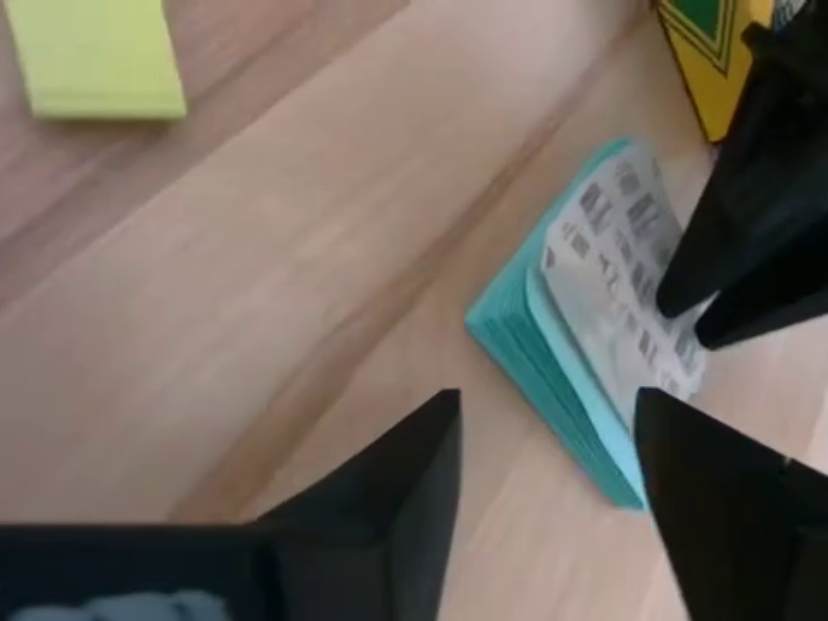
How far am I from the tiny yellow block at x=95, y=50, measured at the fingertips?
94 millimetres

